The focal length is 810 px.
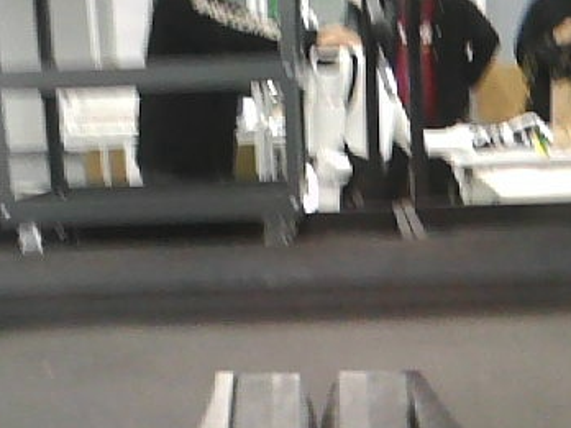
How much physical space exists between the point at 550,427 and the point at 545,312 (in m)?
0.301

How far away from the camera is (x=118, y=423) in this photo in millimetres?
732

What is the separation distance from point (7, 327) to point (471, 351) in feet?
1.929

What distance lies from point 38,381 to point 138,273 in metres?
0.210

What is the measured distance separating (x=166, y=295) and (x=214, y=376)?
0.205m

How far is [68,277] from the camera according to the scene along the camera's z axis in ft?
3.410

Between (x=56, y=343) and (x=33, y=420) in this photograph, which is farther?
(x=56, y=343)

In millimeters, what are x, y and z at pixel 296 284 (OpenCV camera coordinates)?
(13, 87, 993)

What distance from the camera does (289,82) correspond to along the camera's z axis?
1.638 meters

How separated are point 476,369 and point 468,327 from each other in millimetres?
127

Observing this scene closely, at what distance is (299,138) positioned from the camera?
167.3 centimetres

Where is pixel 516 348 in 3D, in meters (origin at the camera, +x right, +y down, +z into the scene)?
(0.244, 0.143, 0.855)

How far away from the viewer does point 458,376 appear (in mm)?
794

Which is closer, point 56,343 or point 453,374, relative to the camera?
point 453,374

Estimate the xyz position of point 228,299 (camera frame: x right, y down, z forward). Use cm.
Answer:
(-7.0, 10.6, 100.8)

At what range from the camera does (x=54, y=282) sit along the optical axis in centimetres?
103.2

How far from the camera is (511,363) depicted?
2.679 ft

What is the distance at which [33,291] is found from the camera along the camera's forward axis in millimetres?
1031

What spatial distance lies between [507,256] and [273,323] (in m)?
0.300

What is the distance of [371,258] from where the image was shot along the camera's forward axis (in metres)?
1.012
